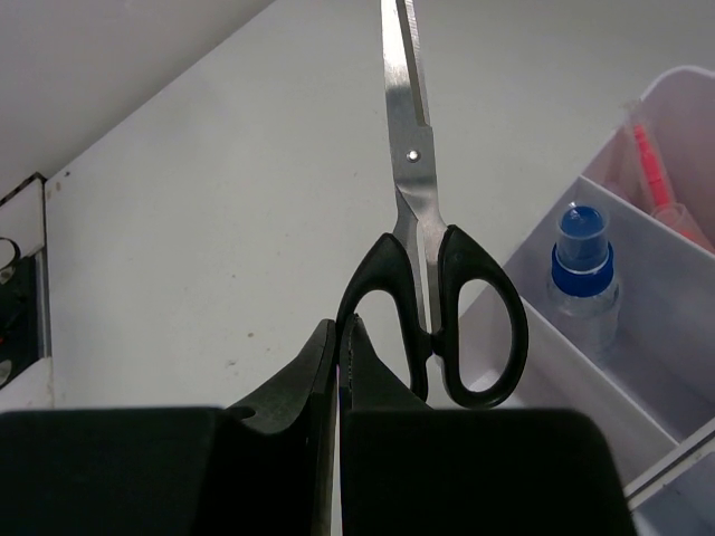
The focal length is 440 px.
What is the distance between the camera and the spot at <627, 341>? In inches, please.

9 inches

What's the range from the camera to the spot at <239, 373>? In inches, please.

14 inches

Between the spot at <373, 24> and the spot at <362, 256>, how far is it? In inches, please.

14 inches

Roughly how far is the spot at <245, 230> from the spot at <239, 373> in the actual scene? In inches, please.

6 inches

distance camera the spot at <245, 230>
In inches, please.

17 inches

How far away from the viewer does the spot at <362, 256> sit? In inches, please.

14 inches

